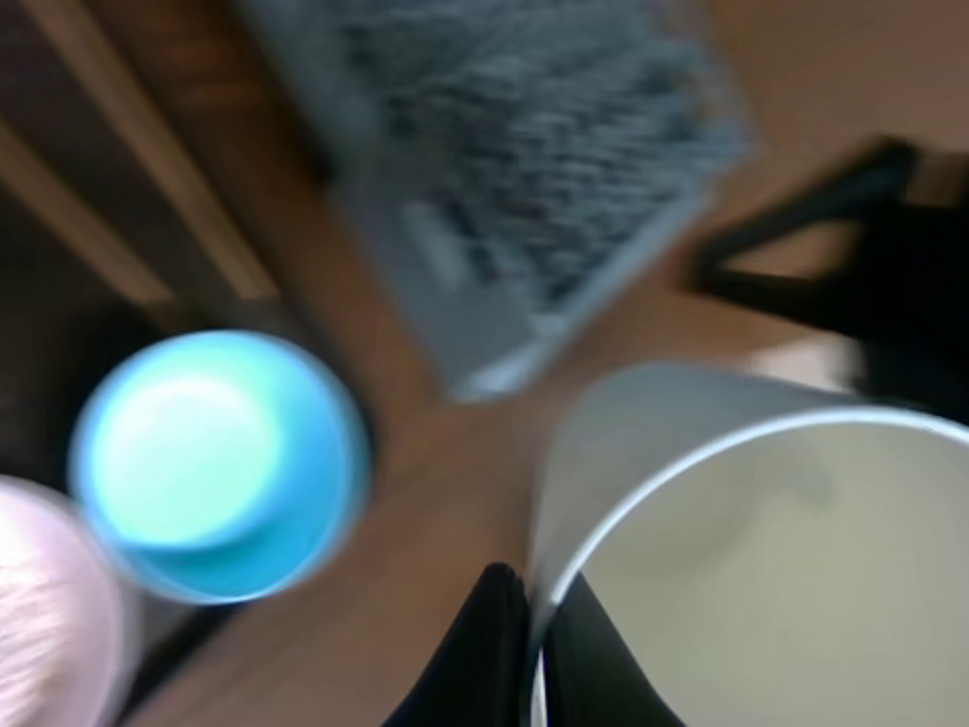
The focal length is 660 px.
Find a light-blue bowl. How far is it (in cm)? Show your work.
Location: (221, 455)
Edge pixels: (160, 344), (282, 588)
Span in pixels = √((282 − 160)² + (588 − 344)²) = 273 px
Physical span ≈ 12.3 cm
Distance from the camera = focal length × physical span ÷ span in pixels = 660 × 12.3 ÷ 273 = 29.7 cm
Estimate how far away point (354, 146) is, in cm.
39.3
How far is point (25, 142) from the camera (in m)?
0.30
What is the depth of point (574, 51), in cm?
66.3
